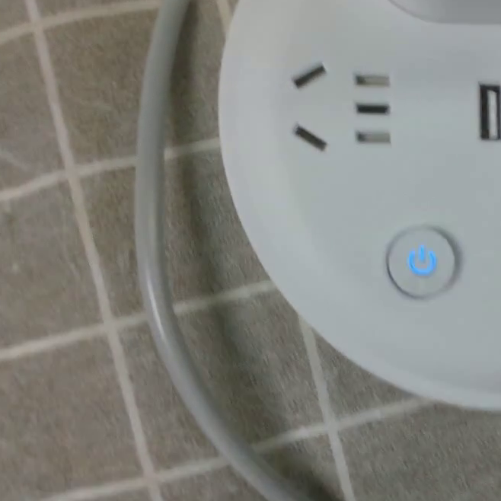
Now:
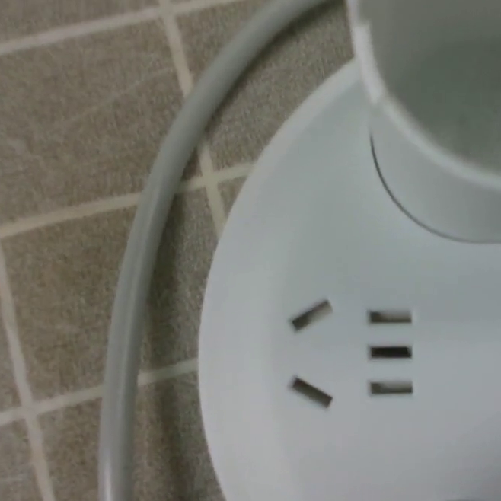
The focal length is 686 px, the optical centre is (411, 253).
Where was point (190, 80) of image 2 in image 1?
out of view
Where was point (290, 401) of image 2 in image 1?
[293, 144]
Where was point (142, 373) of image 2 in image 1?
[167, 149]
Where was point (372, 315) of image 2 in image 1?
[358, 78]
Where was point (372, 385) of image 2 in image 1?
[358, 135]
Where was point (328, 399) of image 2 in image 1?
[323, 144]
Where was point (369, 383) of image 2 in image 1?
[356, 132]
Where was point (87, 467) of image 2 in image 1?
[121, 222]
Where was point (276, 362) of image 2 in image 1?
[282, 113]
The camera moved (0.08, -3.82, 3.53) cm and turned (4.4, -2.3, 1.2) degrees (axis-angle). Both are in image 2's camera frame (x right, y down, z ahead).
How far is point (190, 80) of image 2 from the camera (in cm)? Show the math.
Same point in image 1: out of view, so can't triangulate
Depth by eye ≈ 15.4 cm
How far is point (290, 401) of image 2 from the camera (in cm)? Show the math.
Same point in image 1: (293, 144)
Lens distortion: small
With the camera's turn undone = (293, 144) rotated by (-4.4, 2.3, -1.2) degrees = (320, 200)
Shift in y = 200 - 401 = -201 px
Pixels from centre = 200 - 253 = -53 px
Depth = (focal length × move down - pixels from centre × move ahead) / shift = (686 × (-3.82) - (-53) × 3.53) / (-201) = (-2620.52 - (-187.09)) / (-201) = -2433.43 / (-201) = 12.1 cm
